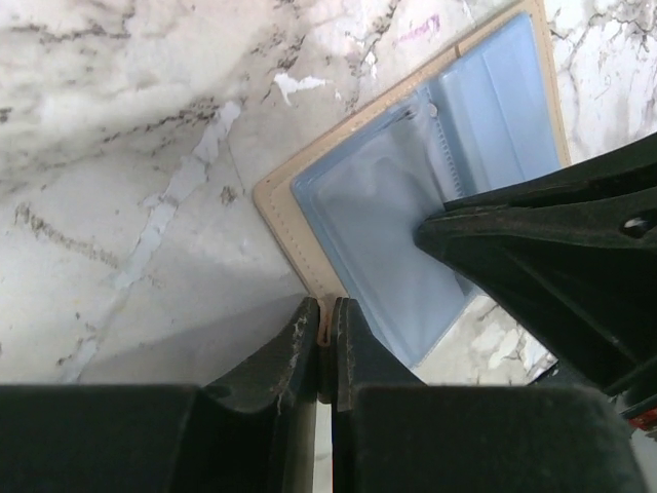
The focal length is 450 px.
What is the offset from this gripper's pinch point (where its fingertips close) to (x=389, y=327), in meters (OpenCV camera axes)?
(0.023, 0.011, 0.024)

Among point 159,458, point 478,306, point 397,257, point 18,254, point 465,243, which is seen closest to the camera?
point 159,458

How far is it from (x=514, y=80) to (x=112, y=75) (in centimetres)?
16.6

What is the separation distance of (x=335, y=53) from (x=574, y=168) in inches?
3.24

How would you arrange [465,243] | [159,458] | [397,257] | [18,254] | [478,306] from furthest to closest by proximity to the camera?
[478,306] → [397,257] → [465,243] → [18,254] → [159,458]

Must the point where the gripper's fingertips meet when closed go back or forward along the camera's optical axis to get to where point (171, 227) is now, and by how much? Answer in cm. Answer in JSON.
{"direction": "back", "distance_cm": 2.5}

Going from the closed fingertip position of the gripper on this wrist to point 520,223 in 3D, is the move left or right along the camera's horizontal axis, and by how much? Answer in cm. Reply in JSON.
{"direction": "right", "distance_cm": 5.5}

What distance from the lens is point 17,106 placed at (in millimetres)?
101

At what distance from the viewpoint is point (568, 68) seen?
224mm

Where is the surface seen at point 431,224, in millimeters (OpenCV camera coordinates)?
(37, -8, 158)

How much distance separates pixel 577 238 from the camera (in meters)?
0.109

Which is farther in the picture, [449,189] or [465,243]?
[449,189]

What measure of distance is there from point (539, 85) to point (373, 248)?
0.125 m

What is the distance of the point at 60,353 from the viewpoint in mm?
114

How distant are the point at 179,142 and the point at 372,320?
0.092 meters

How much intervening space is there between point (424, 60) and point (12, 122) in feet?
0.432

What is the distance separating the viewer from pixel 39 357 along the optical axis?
0.366 ft

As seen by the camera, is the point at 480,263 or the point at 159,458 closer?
the point at 159,458

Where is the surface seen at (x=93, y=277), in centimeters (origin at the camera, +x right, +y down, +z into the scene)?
(-5.9, 0.8, 11.6)

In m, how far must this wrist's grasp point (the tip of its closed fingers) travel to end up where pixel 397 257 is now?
0.037

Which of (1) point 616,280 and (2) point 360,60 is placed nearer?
(1) point 616,280

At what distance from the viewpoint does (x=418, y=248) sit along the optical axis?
16.9 cm

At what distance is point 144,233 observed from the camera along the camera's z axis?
4.75 inches

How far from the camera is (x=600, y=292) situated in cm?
12.3

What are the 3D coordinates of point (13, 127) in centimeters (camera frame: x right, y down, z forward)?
(-6.9, -2.6, 10.2)

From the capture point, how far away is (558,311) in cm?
14.0

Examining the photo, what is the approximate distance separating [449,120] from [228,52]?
3.66 inches
